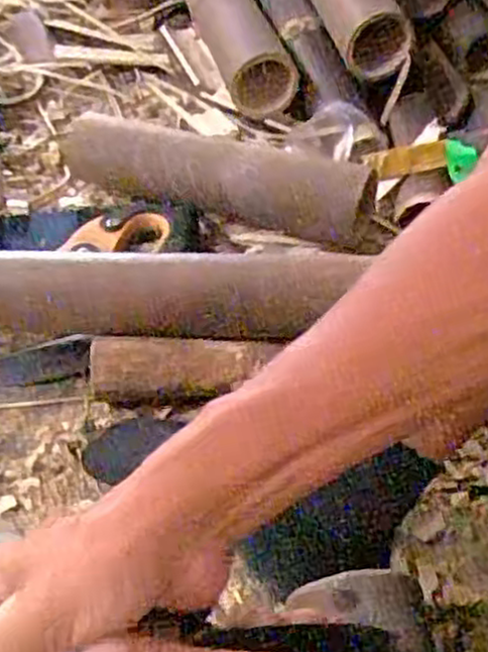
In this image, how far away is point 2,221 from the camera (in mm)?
684

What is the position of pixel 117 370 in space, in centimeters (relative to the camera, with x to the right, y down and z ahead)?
(-9.4, 3.3, 55.6)

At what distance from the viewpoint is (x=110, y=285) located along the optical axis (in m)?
0.57

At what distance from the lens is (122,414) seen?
1.899 feet

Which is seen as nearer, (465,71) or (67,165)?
(67,165)

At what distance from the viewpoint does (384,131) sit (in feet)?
2.53

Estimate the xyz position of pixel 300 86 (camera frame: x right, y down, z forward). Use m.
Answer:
(0.057, -0.243, 0.787)

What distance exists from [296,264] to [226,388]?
10.6 cm

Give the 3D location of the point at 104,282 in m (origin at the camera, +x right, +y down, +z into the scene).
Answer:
(-0.107, -0.033, 0.574)

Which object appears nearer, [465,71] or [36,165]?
[36,165]

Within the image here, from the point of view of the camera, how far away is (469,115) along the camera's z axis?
35.45 inches

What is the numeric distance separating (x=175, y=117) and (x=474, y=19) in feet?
1.07

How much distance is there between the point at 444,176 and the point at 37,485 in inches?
17.68

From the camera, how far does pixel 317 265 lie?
1.869 ft

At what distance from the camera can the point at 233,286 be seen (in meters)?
0.57

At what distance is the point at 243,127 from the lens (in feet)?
2.74

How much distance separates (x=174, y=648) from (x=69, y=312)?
0.34 meters

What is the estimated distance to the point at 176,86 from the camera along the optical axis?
0.88 m

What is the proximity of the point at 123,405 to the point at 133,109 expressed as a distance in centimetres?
40.8

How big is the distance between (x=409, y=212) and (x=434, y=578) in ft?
1.09

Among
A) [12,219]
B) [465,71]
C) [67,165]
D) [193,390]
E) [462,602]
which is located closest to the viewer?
[462,602]

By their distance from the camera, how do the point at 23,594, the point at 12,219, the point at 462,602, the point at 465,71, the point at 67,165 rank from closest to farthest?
the point at 23,594
the point at 462,602
the point at 12,219
the point at 67,165
the point at 465,71

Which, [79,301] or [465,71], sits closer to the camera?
[79,301]
